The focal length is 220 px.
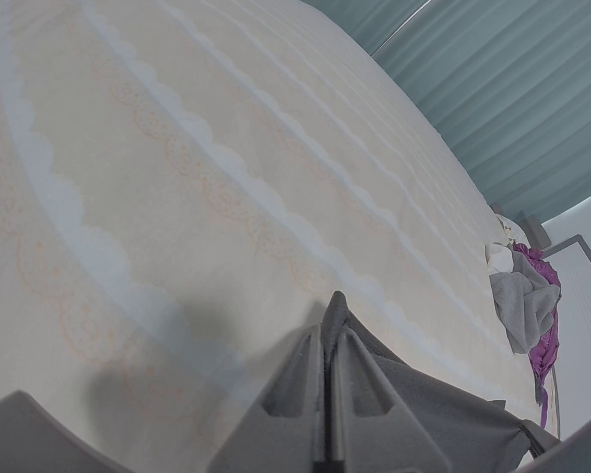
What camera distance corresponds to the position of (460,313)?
7.55 inches

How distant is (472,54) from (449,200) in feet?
4.024

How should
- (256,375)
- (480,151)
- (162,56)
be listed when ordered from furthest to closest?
(480,151) > (162,56) > (256,375)

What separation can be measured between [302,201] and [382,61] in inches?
56.90

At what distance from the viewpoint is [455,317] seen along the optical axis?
0.182 metres

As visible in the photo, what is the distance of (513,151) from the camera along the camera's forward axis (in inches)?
36.46

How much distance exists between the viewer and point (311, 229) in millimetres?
128

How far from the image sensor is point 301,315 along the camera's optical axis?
10.1cm

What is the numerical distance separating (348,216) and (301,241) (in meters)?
0.050

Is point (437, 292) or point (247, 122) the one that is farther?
point (437, 292)

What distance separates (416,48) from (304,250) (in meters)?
1.483

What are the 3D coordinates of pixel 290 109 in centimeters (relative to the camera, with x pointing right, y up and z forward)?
(-0.6, 10.8, 17.3)

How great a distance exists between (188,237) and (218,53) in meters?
0.170

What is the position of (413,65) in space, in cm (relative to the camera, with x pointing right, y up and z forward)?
(66.2, 100.1, 95.6)

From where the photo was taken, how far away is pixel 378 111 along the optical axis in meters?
0.336

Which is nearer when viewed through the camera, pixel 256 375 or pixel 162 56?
pixel 256 375

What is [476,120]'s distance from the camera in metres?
0.955

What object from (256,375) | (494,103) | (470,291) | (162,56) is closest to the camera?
(256,375)

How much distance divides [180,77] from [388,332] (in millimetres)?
212

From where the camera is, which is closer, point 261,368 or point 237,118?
point 261,368

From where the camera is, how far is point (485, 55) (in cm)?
70.2

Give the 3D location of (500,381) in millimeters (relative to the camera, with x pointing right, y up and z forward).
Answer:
(266, -207, 192)

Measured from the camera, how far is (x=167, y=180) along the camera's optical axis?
0.092 metres
